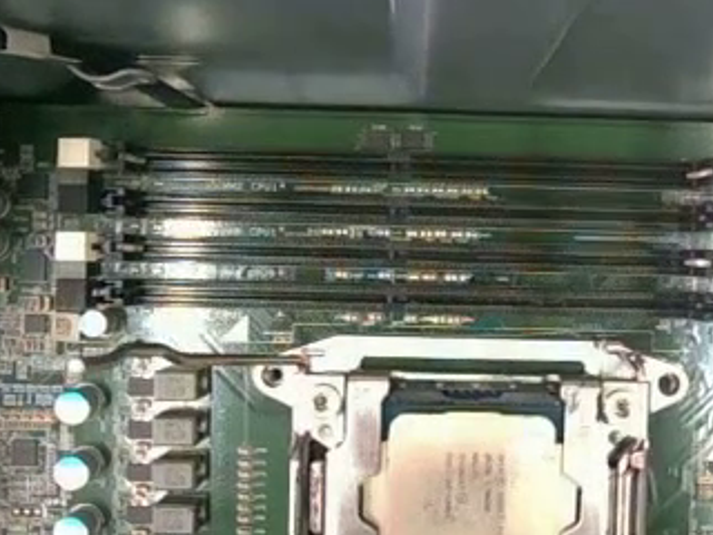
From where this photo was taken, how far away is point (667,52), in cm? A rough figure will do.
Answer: 15 centimeters.
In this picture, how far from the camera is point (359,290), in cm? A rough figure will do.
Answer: 21 centimeters.
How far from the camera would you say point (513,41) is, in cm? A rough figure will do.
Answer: 15 centimeters.
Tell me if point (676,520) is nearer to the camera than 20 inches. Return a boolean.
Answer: True
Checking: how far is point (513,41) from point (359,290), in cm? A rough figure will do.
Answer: 8 centimeters.
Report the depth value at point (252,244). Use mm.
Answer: 214 millimeters.
